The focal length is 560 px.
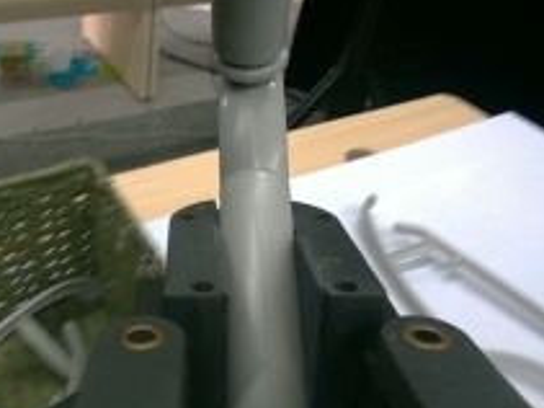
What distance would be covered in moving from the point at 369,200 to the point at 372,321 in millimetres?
463

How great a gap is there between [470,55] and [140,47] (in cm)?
101.6

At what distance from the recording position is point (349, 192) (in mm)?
580

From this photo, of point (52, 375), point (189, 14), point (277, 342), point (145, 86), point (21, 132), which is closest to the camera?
point (277, 342)

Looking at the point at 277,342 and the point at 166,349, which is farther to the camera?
the point at 277,342

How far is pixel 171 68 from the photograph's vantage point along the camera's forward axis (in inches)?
83.87

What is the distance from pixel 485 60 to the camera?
1.350 metres

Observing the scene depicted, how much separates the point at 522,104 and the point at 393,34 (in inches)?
17.02

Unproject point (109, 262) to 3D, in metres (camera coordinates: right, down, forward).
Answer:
(-0.106, 0.038, 0.355)

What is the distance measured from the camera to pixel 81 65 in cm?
200.8

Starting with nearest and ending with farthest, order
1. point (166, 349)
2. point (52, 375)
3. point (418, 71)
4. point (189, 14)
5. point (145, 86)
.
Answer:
point (166, 349) < point (52, 375) < point (418, 71) < point (145, 86) < point (189, 14)

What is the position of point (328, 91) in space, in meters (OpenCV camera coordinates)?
(0.166, -0.340, 1.734)

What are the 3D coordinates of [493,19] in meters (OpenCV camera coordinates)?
(0.487, -0.410, 1.313)

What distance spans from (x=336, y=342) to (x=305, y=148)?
23.19 inches

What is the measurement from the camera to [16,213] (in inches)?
13.05

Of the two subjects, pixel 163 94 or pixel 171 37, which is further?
pixel 171 37

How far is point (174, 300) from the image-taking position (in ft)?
0.255

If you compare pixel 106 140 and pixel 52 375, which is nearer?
pixel 52 375

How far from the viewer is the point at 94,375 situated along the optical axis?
6.3cm

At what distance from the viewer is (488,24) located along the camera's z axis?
132.3cm

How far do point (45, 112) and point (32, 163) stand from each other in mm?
285

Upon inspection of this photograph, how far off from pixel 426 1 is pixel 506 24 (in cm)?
23.3

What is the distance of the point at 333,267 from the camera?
8.7cm
